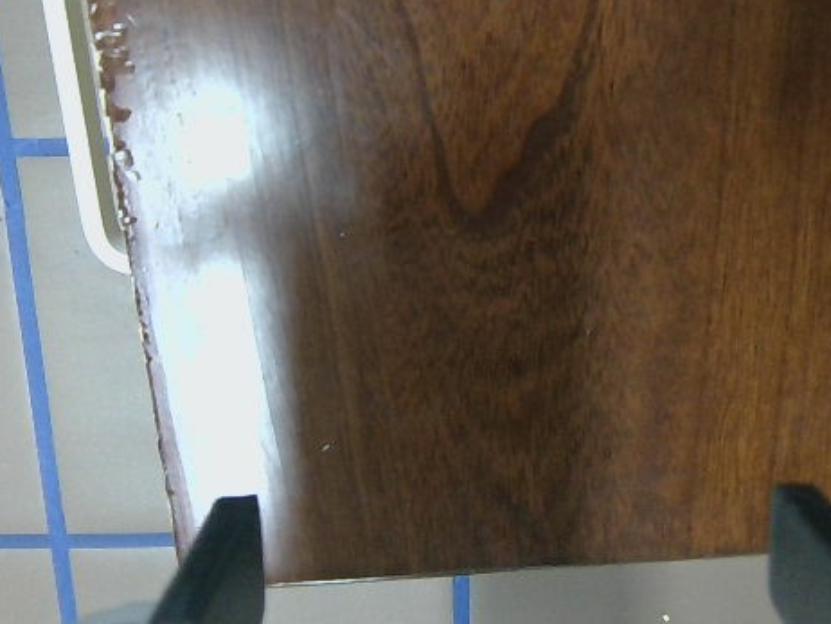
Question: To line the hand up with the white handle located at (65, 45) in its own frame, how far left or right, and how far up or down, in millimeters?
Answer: left by 142, up by 99

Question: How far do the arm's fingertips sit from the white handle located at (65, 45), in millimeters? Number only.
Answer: 217

